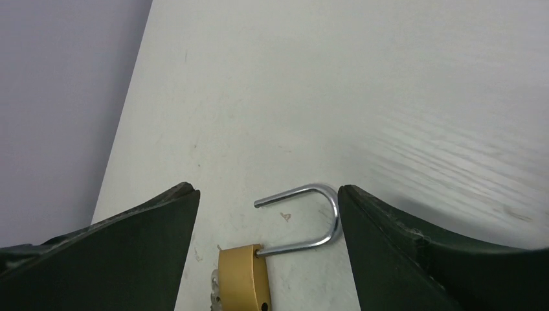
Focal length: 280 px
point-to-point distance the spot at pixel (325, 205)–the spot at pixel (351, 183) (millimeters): 26
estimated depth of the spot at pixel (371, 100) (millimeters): 183
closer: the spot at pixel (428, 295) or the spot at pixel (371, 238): spot at pixel (428, 295)
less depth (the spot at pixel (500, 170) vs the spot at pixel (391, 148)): spot at pixel (500, 170)
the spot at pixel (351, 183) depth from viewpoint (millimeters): 185
